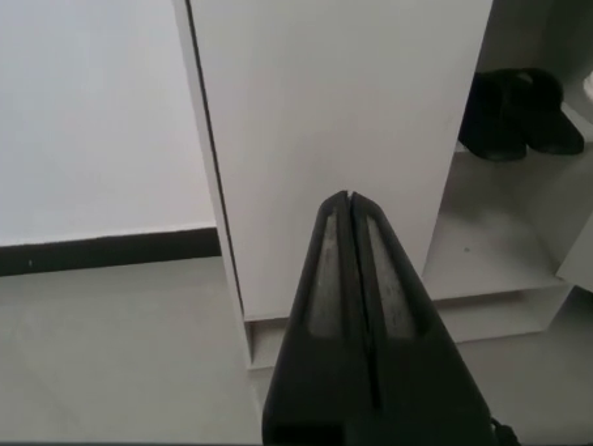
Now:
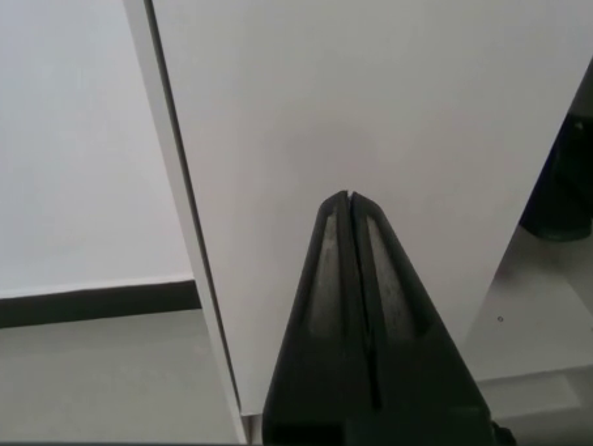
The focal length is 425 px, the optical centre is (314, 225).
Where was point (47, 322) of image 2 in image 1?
[73, 267]
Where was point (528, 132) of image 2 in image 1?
[454, 57]
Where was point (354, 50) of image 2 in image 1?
out of view
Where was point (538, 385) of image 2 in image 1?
[503, 311]
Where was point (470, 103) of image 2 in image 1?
[406, 32]
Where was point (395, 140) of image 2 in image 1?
[352, 61]
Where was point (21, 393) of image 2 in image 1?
[53, 323]
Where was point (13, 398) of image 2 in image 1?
[47, 327]
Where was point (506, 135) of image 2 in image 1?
[437, 59]
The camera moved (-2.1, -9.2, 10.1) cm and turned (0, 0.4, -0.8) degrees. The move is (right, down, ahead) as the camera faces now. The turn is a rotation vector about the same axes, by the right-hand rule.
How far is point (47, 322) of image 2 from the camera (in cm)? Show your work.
Same point in image 1: (73, 267)
Lens distortion: small
With the camera's turn undone = (73, 267) rotated by (0, -0.4, 0.8) degrees = (68, 264)
Parallax in y = 264 - 322 = -58 px
Pixels from centre = 264 - 225 = 39 px
Depth = (focal length · move down - pixels from centre · move ahead) / parallax = (425 · (-9.2) - 39 · 10.1) / (-58) = (-3910 - 393.9) / (-58) = -4303.9 / (-58) = 74.2 cm
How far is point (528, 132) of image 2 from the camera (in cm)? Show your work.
Same point in image 1: (454, 57)
Lens distortion: small
With the camera's turn undone = (454, 57) rotated by (0, -0.4, 0.8) degrees = (453, 59)
Parallax in x = 453 - 528 = -75 px
Pixels from centre = 453 - 314 = 139 px
Depth = (focal length · move right - pixels from centre · move ahead) / parallax = (425 · (-2.1) - 139 · 10.1) / (-75) = (-892.5 - 1403.9) / (-75) = -2296.4 / (-75) = 30.6 cm
